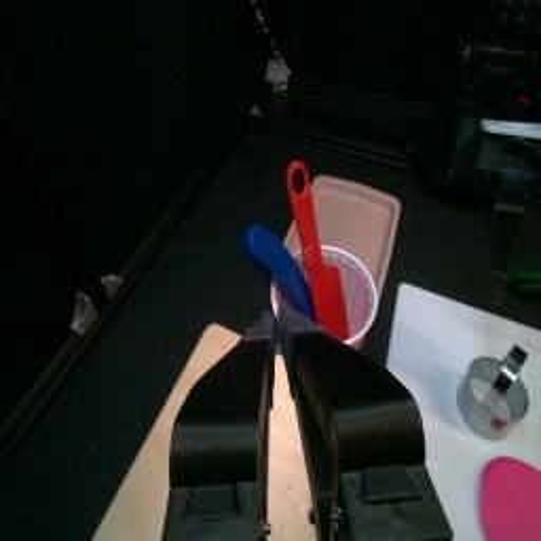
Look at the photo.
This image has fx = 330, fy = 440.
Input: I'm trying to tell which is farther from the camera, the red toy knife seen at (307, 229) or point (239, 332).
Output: point (239, 332)
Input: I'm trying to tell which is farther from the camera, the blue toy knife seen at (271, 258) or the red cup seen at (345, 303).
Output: the red cup
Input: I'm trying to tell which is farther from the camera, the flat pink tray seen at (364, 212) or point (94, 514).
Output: the flat pink tray seen at (364, 212)
